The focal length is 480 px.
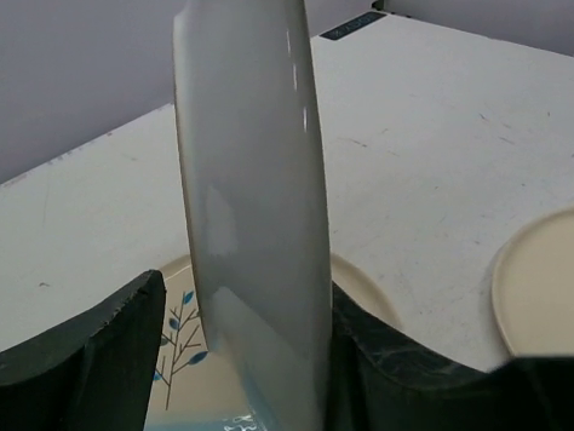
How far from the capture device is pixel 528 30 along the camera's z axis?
0.638 metres

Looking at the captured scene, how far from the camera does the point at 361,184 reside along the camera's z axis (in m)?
0.433

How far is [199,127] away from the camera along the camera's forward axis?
10.8 centimetres

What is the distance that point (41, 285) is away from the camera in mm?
378

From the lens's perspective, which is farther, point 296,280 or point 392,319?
point 392,319

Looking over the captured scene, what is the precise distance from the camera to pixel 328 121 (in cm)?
51.6

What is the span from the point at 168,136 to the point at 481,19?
1.517ft

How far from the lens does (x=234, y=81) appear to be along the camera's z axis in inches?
3.84

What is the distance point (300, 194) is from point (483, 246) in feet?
1.023

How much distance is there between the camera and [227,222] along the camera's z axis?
0.107m

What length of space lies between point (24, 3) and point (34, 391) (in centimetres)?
51.0

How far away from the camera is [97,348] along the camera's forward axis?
0.279 feet

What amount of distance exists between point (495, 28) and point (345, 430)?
0.708 metres

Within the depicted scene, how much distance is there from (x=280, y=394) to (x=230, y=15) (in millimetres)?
83

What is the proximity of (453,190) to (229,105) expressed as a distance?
1.150 ft

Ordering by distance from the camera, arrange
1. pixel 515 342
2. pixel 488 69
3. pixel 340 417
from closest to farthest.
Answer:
pixel 340 417 → pixel 515 342 → pixel 488 69

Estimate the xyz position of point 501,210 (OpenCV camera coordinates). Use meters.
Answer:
(0.171, -0.004, 0.392)

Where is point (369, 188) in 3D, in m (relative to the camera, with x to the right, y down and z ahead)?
(0.072, -0.024, 0.428)

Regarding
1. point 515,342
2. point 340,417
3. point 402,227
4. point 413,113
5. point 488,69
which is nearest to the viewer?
point 340,417

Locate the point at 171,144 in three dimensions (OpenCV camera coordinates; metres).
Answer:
(-0.127, -0.078, 0.516)

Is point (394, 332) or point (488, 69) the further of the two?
point (488, 69)

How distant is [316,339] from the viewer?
0.326 ft
